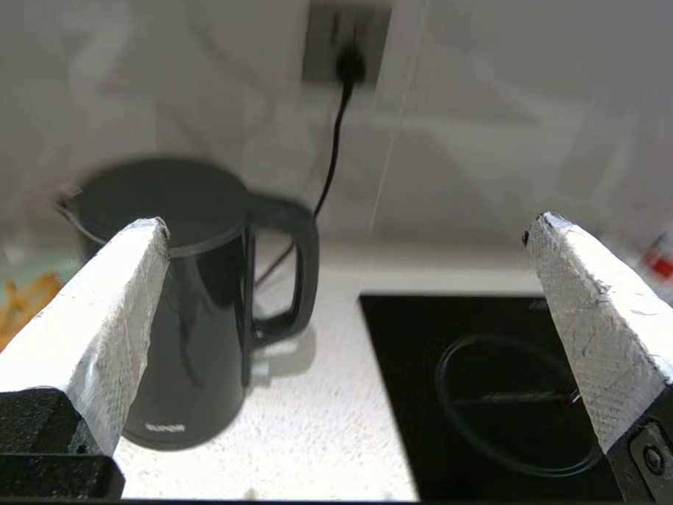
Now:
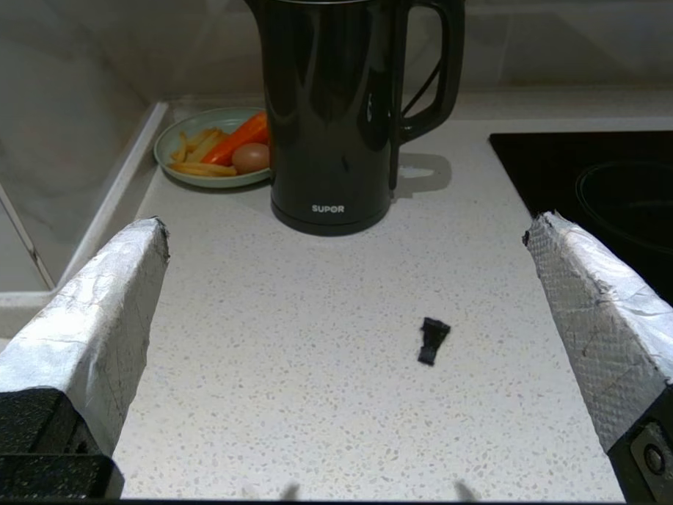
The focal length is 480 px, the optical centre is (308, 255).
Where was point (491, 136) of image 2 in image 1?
[360, 296]
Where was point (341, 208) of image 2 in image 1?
[181, 428]
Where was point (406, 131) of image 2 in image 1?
[260, 338]
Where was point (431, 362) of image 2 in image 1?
out of view
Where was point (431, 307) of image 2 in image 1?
out of view
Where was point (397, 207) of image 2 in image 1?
[252, 401]
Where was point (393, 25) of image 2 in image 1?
[236, 256]
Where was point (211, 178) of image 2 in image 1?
hidden
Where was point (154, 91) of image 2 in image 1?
out of view
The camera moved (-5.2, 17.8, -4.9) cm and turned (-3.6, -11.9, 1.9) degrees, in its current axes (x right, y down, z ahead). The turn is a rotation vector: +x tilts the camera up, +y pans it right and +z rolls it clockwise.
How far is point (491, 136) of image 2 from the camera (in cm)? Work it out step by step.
Match in image 1: (360, 296)
Lens distortion: small
Without the rotation = (360, 296) rotated by (3.6, 11.9, -1.9) degrees = (465, 263)
Disparity in y = 263 - 136 = 127 px
Pixels from centre = 263 - 255 = 8 px
Depth = (focal length * move down - pixels from centre * move ahead) / disparity = (480 * 17.8 - 8 * (-4.9)) / 127 = (8544 - (-39.2)) / 127 = 8583.2 / 127 = 67.6 cm
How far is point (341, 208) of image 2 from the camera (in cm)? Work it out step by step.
Match in image 1: (181, 428)
Lens distortion: small
Without the rotation = (181, 428) rotated by (3.6, 11.9, -1.9) degrees = (290, 392)
Disparity in y = 392 - 208 = 184 px
Pixels from centre = 392 - 255 = 137 px
Depth = (focal length * move down - pixels from centre * move ahead) / disparity = (480 * 17.8 - 137 * (-4.9)) / 184 = (8544 - (-671.3)) / 184 = 9215.3 / 184 = 50.1 cm
